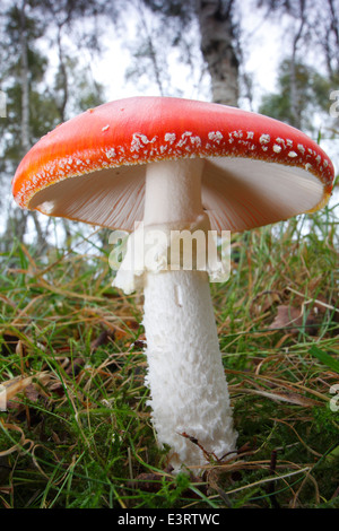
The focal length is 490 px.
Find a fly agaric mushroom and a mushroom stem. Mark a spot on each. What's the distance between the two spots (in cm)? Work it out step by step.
Fly agaric mushroom: at (175, 196), depth ≈ 21.9 cm
Mushroom stem: at (184, 331), depth ≈ 21.9 cm
Offset across the image ≈ 6.1 cm
Depth offset = 21.9 - 21.9 = 0.0 cm
Total distance = sqrt(offset across the image^2 + depth offset^2) = sqrt(6.1^2 + 0.0^2) = 6.1 cm
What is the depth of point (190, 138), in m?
0.171
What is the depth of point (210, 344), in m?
0.223
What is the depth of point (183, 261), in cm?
21.9
